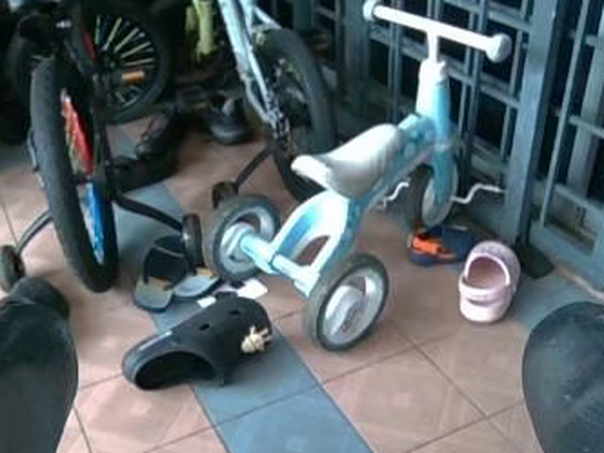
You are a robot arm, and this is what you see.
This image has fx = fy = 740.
the spot at pixel (213,392) z distance from camera: 1.16 m.
the spot at pixel (257,20) camera distance: 1.62 m.
foreground pick, the spot at pixel (535,120) vs the spot at pixel (250,186): The spot at pixel (535,120).
distance camera to the spot at pixel (548,372): 0.09 m.
depth reading for the spot at pixel (239,284): 1.37 m.
